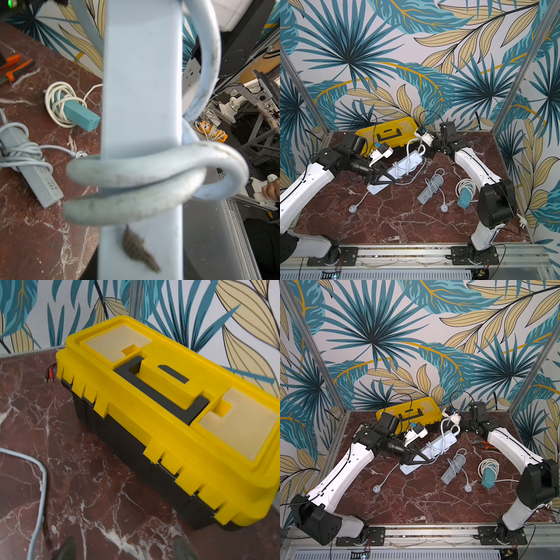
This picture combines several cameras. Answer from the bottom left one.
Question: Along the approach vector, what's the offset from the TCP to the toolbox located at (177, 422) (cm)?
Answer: The toolbox located at (177, 422) is 13.8 cm ahead.

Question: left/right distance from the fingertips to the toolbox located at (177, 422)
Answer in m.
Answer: Maybe 0.061 m to the right.

